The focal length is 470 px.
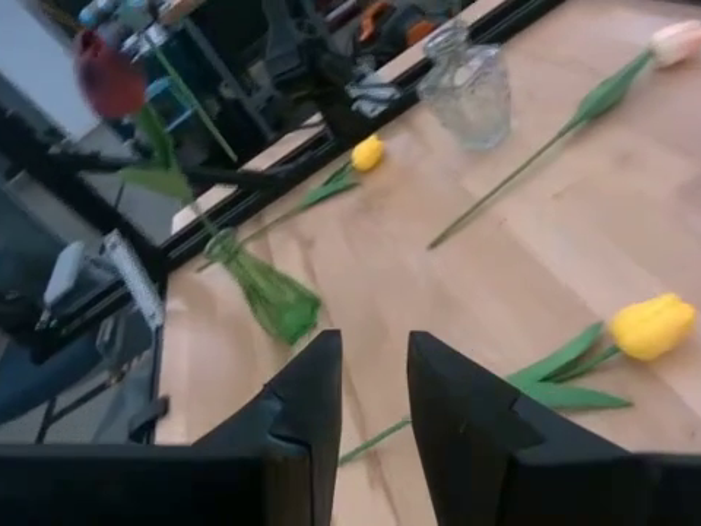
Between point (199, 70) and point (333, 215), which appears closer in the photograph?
point (333, 215)

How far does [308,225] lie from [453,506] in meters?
0.550

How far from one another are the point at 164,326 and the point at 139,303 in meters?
0.058

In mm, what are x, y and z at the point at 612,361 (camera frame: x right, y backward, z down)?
(172, -314, 65)

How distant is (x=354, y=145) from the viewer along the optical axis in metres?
0.692

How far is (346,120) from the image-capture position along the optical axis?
0.674 meters

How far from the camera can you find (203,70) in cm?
260.4

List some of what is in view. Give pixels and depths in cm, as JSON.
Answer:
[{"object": "yellow tulip", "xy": [368, 152], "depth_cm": 60.9}]

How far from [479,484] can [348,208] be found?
53.7 cm

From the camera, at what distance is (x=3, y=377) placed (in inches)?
61.26

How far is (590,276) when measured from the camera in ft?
1.190

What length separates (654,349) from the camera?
28.3cm

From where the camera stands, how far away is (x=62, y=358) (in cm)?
143.8

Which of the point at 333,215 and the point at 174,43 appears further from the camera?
the point at 174,43

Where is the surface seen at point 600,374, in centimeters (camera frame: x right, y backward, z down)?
(16.3, -31.2, 7.3)

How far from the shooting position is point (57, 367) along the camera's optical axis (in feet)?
4.682

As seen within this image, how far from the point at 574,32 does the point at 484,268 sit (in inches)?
14.57

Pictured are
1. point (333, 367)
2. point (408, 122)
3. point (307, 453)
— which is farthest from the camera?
point (408, 122)
